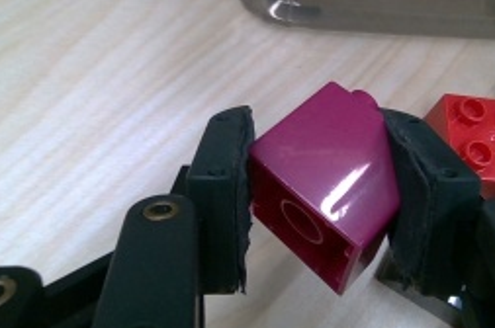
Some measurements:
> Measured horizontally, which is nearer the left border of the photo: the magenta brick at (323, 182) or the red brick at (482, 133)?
the magenta brick
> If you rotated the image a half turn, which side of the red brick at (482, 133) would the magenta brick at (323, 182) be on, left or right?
right
